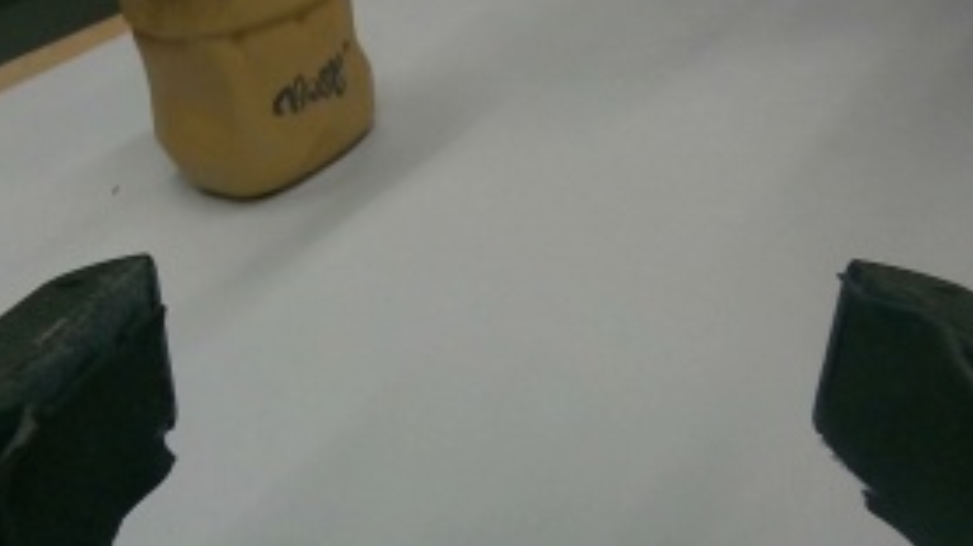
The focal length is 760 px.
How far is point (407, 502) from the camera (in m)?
0.173
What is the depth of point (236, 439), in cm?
19.4
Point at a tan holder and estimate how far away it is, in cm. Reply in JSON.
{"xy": [246, 54], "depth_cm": 24.3}
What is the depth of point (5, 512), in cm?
6.6
